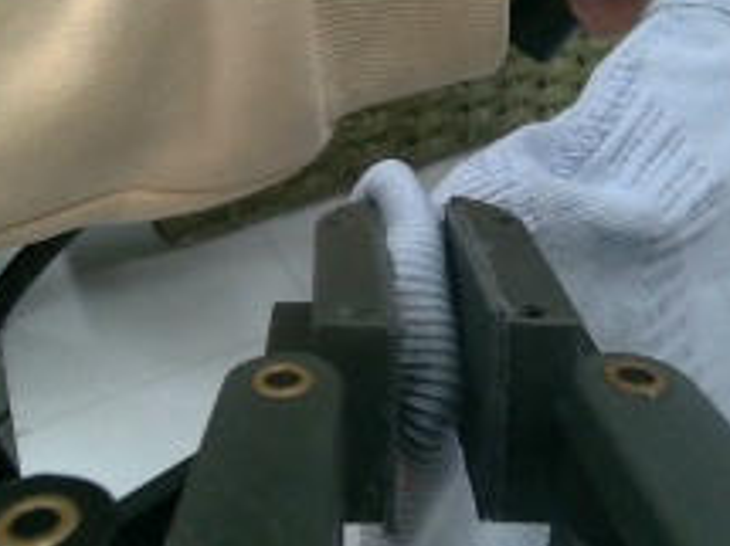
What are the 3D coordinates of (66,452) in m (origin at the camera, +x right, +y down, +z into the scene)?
(-0.094, 0.056, 0.233)

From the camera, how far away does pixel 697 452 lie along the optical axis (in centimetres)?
6.2

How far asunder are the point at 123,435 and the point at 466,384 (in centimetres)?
17.4

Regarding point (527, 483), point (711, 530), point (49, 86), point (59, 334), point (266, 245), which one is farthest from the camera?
point (266, 245)

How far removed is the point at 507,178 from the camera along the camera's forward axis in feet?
0.42

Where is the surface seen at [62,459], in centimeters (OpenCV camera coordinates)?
(-9.4, 5.8, 23.1)

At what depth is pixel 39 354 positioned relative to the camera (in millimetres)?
264

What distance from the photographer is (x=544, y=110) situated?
1.138 feet

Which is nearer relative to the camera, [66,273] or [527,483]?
[527,483]

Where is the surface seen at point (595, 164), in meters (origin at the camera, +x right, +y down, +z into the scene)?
(0.042, -0.020, 0.136)

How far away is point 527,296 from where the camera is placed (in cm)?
8.3

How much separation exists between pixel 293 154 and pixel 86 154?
53mm

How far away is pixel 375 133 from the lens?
31.1 cm

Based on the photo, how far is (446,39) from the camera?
0.18 meters

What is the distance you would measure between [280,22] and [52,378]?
15.6cm

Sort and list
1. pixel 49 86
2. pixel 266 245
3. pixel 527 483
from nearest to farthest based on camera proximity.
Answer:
pixel 527 483
pixel 49 86
pixel 266 245

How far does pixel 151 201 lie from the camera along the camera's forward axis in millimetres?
201

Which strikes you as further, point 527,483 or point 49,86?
point 49,86

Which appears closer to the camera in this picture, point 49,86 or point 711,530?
point 711,530

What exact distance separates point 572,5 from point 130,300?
0.19 m

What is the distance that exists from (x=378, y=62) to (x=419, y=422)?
0.12 metres

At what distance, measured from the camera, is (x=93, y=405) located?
0.25 metres

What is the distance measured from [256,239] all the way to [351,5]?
0.15 meters
